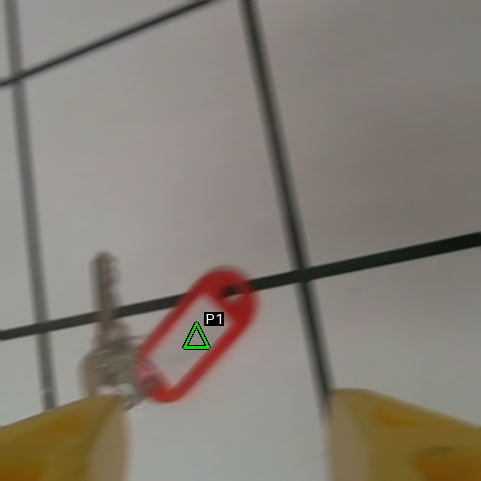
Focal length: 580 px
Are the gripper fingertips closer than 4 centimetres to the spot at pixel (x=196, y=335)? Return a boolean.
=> false
